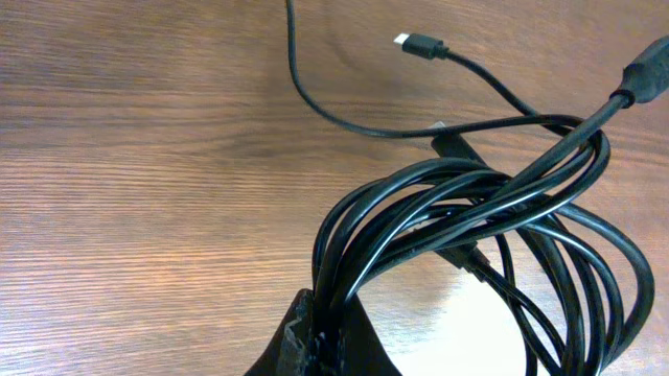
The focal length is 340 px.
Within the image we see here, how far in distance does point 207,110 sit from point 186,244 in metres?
0.078

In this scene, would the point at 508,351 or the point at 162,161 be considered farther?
the point at 508,351

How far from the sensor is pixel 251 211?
0.202m

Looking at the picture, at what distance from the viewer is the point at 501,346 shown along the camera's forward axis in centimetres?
25.5

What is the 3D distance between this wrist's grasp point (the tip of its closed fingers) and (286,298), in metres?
0.121

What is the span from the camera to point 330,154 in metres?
0.215

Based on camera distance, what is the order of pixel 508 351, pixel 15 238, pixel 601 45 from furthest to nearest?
pixel 601 45, pixel 508 351, pixel 15 238

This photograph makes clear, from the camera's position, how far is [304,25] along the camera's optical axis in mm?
210

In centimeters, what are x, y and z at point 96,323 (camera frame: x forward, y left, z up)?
(17.9, 12.7, -7.2)

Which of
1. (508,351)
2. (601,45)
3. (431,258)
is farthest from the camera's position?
(601,45)

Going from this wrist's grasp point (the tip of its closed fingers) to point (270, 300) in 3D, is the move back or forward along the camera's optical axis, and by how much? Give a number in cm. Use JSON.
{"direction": "forward", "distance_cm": 11.0}

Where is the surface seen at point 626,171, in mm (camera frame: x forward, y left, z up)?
(292, -253, 15)

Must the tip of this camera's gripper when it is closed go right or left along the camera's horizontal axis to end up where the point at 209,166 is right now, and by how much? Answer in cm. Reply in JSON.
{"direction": "left", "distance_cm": 7.1}

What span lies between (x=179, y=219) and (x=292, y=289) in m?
0.078

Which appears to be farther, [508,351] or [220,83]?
[508,351]

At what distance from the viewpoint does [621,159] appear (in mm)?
290

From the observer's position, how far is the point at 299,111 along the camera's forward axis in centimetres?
20.9

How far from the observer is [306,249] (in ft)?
0.694

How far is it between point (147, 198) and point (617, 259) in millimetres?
369

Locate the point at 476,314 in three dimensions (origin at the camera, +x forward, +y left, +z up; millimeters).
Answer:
(248, -103, -93)

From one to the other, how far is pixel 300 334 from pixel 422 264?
0.182 meters

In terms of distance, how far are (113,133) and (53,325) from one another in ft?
0.342

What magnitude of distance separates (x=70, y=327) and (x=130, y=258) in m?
0.045

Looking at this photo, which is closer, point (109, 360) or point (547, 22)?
point (109, 360)

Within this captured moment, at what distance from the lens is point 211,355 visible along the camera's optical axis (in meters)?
0.196

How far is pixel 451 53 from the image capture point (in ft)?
0.772

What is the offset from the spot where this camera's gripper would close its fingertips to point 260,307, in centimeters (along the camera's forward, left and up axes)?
(10.8, 4.4, -3.8)
